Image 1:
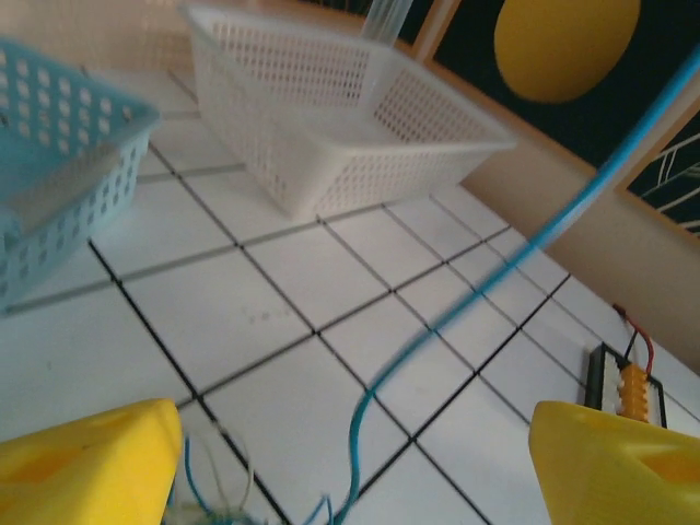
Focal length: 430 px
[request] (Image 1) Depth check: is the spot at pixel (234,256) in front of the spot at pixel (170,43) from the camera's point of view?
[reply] Yes.
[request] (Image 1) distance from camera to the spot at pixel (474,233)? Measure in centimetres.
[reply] 54.4
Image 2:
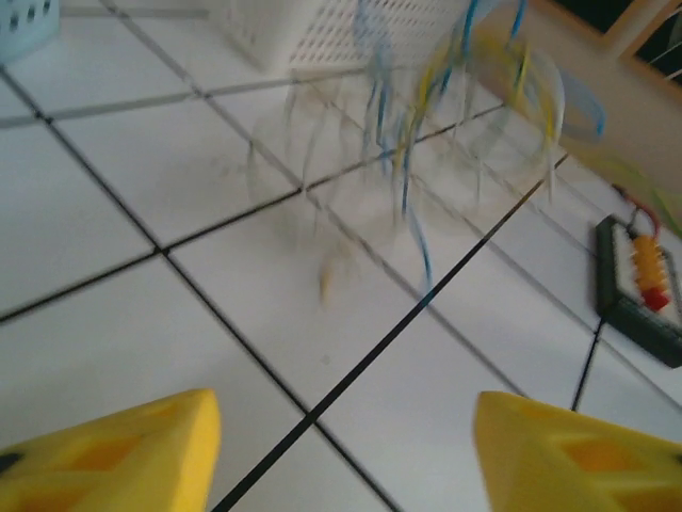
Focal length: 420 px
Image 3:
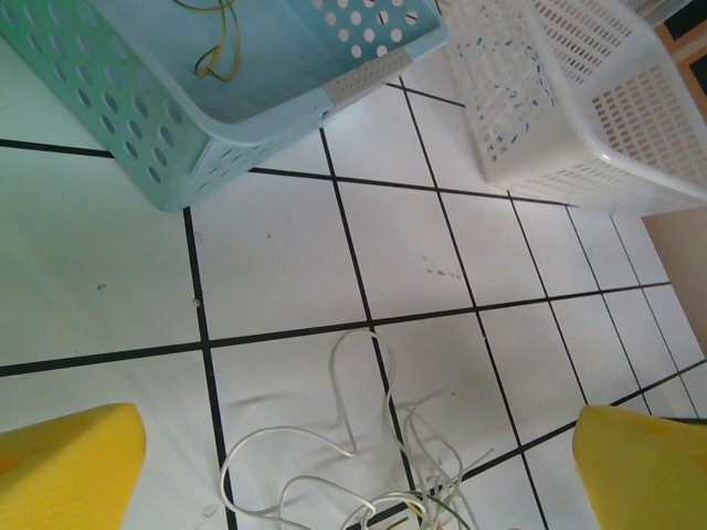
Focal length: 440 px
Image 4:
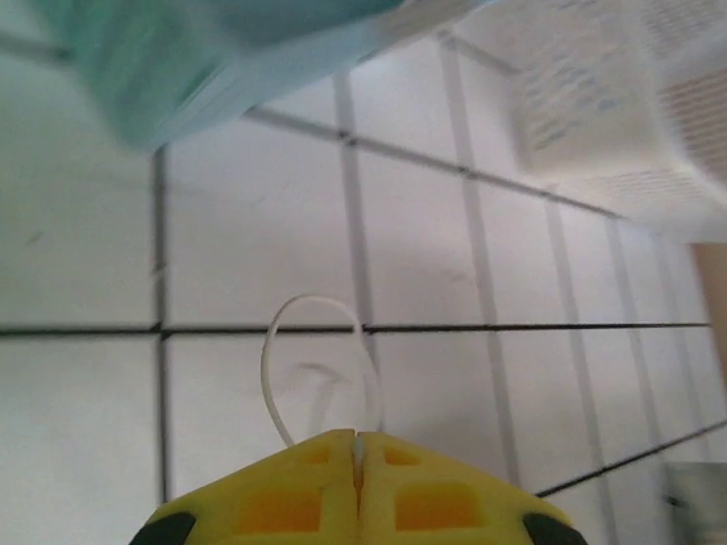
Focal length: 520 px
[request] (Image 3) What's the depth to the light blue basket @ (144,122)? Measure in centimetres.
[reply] 17.5
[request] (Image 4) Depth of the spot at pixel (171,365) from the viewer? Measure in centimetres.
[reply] 18.6
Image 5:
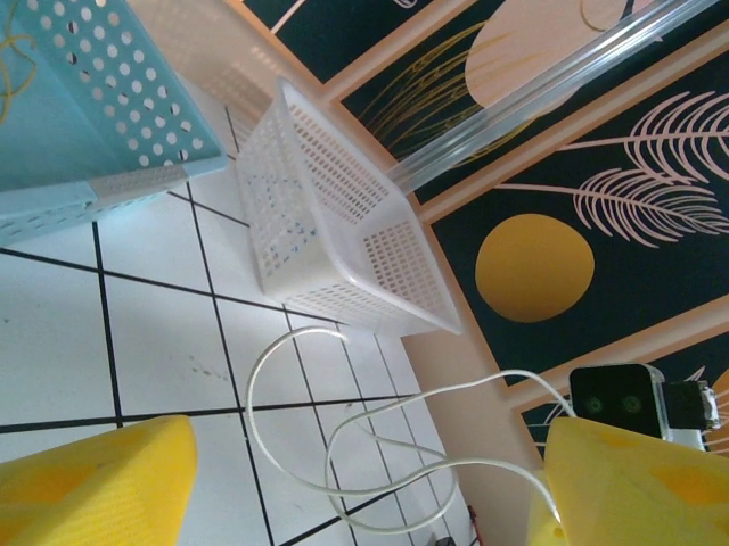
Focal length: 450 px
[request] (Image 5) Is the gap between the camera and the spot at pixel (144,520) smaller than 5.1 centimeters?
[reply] No.
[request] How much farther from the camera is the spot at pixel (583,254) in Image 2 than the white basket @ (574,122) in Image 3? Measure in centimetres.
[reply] 7.2
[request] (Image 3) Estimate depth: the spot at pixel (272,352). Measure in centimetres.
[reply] 22.3
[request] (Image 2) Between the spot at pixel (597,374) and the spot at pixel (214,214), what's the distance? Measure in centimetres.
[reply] 25.0
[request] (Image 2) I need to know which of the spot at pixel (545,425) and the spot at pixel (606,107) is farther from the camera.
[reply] spot at pixel (606,107)
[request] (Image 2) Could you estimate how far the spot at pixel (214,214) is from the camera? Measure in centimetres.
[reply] 22.0
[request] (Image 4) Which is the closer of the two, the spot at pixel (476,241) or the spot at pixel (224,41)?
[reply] spot at pixel (224,41)
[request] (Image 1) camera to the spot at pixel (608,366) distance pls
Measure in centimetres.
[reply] 41.1
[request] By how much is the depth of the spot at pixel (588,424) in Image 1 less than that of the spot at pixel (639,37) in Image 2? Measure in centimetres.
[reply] 41.1
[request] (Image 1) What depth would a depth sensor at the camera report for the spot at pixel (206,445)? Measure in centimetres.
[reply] 23.3
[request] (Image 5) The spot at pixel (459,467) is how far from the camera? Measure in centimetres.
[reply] 69.1
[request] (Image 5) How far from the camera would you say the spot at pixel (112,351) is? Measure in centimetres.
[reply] 27.7
